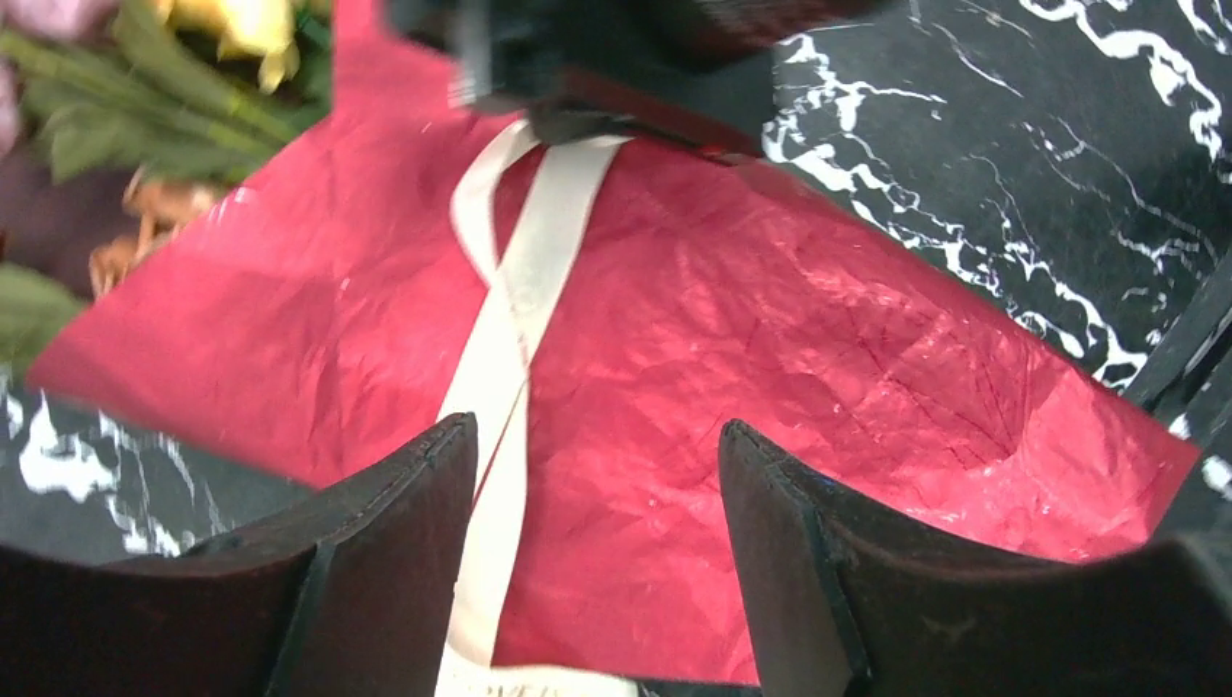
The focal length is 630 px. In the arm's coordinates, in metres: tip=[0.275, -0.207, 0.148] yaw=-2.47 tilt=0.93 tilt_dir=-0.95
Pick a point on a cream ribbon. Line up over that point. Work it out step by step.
Cream ribbon: at (490, 388)
Spot straight below the gripper: (580, 413)
Error right in the image ≈ -0.035 m
Error up in the image ≈ 0.010 m
Image right, in the arm's axes = (cos(yaw), sin(yaw)) = (cos(-2.47), sin(-2.47)) = (-0.783, -0.622)
Image up, in the arm's axes = (-sin(yaw), cos(yaw)) = (0.622, -0.783)
Move = error right * image right + error up * image up = -0.035 * (-0.783, -0.622) + 0.010 * (0.622, -0.783) = (0.034, 0.014) m
Target = tip + move = (0.275, -0.207) + (0.034, 0.014) = (0.309, -0.193) m
Distance to move = sqrt(0.034^2 + 0.014^2) = 0.037 m
Lined up already (within 0.02 m)? 0.037 >= 0.02, so no
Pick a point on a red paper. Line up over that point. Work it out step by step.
Red paper: at (270, 344)
Spot straight below the gripper: (580, 413)
Error right in the image ≈ -0.113 m
Error up in the image ≈ 0.026 m
Image right, in the arm's axes = (cos(yaw), sin(yaw)) = (cos(-2.47), sin(-2.47)) = (-0.783, -0.622)
Image up, in the arm's axes = (-sin(yaw), cos(yaw)) = (0.622, -0.783)
Move = error right * image right + error up * image up = -0.113 * (-0.783, -0.622) + 0.026 * (0.622, -0.783) = (0.105, 0.050) m
Target = tip + move = (0.275, -0.207) + (0.105, 0.050) = (0.380, -0.157) m
Distance to move = sqrt(0.105^2 + 0.050^2) = 0.116 m
Lined up already (within 0.02 m)? 0.116 >= 0.02, so no
